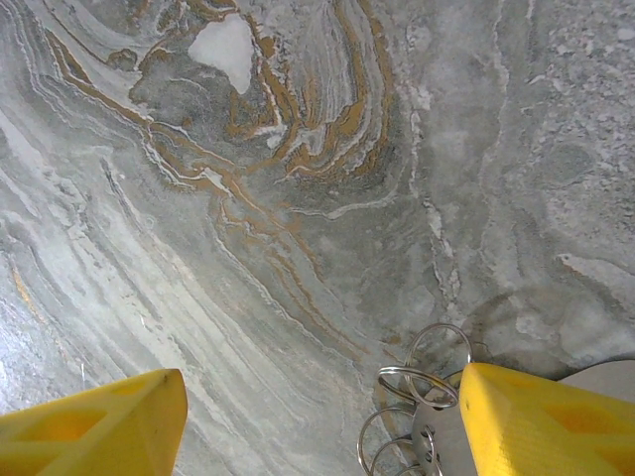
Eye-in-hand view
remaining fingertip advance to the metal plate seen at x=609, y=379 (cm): 0.9
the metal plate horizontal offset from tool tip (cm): 7.8 to the right
